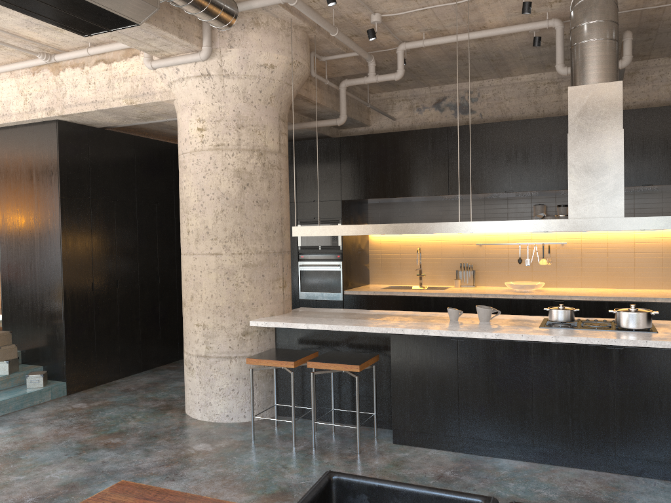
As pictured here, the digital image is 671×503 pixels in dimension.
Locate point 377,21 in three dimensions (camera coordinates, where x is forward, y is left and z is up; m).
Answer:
(5.49, -0.40, 2.17)

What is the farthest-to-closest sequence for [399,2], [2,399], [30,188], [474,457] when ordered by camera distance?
[30,188], [2,399], [399,2], [474,457]

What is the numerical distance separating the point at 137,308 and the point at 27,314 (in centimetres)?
125

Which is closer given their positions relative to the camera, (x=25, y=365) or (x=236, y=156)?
(x=236, y=156)

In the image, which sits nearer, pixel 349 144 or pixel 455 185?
pixel 455 185

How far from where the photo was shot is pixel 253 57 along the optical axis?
5.11m

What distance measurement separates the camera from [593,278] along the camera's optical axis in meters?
7.51

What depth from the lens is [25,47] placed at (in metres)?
5.86

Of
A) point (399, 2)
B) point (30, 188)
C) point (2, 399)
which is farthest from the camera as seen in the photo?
point (30, 188)

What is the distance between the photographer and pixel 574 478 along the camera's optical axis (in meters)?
4.00

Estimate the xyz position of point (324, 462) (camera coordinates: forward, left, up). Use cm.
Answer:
(436, 8, -158)

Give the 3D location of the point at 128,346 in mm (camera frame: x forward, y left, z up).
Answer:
(7218, 2576, -1176)

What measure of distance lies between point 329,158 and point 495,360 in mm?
4273

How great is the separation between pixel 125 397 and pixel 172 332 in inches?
69.6

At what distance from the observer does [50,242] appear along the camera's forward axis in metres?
6.39

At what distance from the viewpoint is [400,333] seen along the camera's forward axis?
4.65m

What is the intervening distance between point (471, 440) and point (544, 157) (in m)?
3.69

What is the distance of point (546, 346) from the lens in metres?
4.20

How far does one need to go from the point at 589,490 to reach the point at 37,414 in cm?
498

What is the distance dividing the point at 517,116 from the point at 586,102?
365cm

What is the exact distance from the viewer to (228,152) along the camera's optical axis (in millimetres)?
5278

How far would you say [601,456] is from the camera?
4089 millimetres

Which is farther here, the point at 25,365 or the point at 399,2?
the point at 25,365
